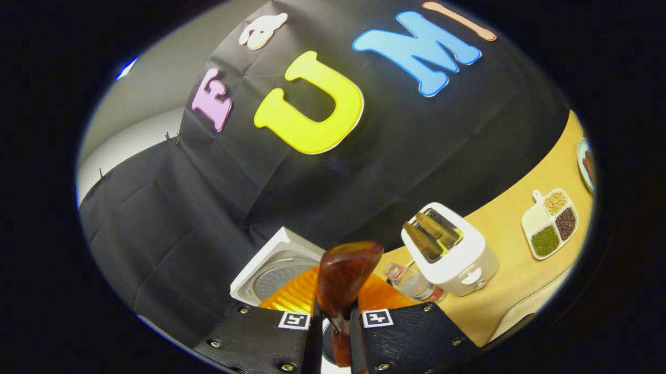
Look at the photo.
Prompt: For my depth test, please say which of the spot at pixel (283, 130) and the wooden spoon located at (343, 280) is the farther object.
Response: The spot at pixel (283, 130)

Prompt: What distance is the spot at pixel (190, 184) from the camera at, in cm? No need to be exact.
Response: 71 cm

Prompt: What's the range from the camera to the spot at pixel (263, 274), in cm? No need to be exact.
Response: 24 cm

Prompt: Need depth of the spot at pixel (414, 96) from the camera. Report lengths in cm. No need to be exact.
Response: 37 cm

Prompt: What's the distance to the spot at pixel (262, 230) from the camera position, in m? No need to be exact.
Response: 0.75 m

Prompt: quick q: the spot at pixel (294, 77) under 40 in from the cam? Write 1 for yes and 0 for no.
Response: 1

